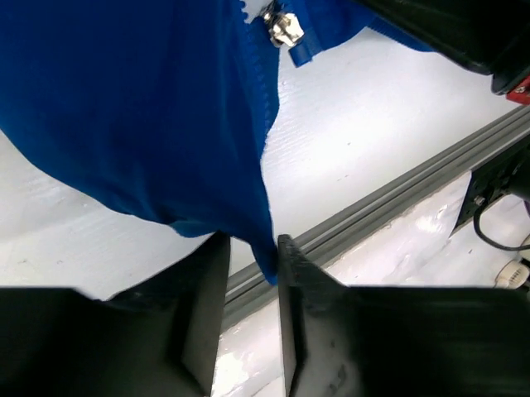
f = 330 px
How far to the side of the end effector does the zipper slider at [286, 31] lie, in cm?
Right 1.4 centimetres.
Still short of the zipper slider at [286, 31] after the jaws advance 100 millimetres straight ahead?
No.
